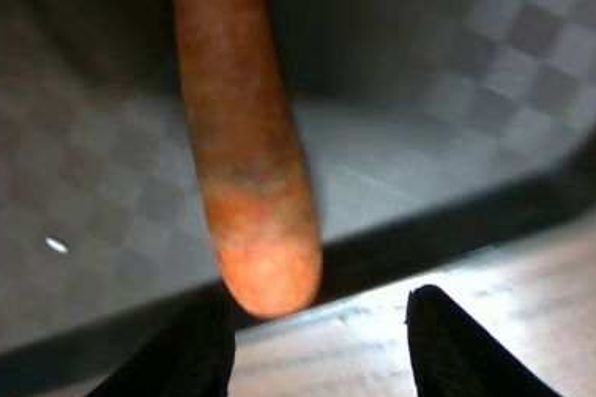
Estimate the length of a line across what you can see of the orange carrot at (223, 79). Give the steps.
Physical size ~ 2.3 cm
Edges: (183, 89), (277, 68)
Apparent size = sqrt((277 - 183)**2 + (89 - 68)**2) = 96 px
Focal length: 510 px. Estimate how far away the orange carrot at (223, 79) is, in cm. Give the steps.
Depth = focal length * physical size / apparent size = 510 * 2.3 / 96 = 12.2 cm
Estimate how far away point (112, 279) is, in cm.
15.8
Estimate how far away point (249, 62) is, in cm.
11.9
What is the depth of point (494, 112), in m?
0.141
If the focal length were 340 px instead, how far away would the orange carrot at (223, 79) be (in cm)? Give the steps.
Depth = focal length * physical size / apparent size = 340 * 2.3 / 96 = 8.1 cm
